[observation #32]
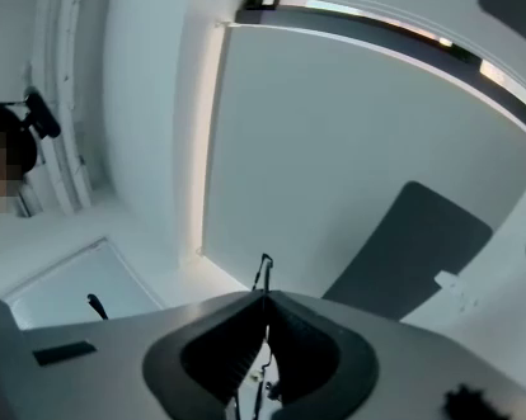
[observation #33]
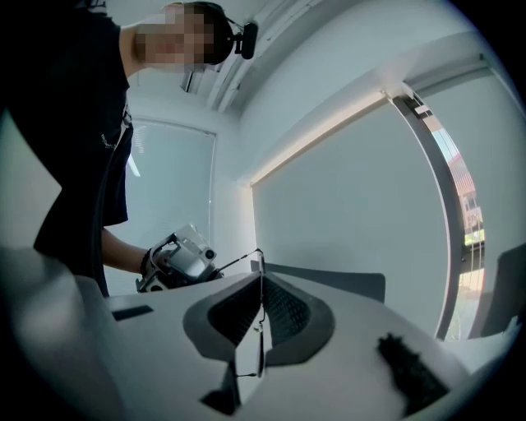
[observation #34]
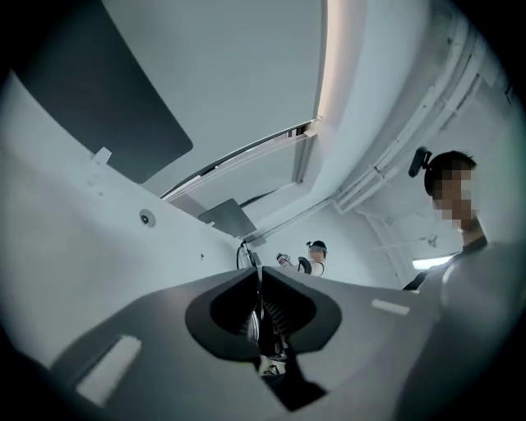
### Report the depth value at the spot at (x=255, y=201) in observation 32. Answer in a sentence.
The spot at (x=255, y=201) in observation 32 lies at roughly 80.1 centimeters from the camera.

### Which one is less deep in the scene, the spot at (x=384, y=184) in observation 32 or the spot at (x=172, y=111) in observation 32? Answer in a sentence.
Looking at the spot at (x=384, y=184) in observation 32 and the spot at (x=172, y=111) in observation 32, the camera sits closer to the spot at (x=384, y=184) in observation 32.

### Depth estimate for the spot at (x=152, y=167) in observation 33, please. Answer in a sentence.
The depth at the spot at (x=152, y=167) in observation 33 is 83.5 centimeters.

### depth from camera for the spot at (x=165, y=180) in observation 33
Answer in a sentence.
In camera coordinates, the spot at (x=165, y=180) in observation 33 has a depth of 88.7 centimeters.

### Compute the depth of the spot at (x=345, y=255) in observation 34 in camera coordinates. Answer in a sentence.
From the lens, the spot at (x=345, y=255) in observation 34 is about 224.7 centimeters away.

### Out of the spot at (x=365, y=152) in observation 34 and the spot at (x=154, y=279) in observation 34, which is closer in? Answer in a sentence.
In the comparison between the spot at (x=365, y=152) in observation 34 and the spot at (x=154, y=279) in observation 34, the closer to the camera is the spot at (x=154, y=279) in observation 34.

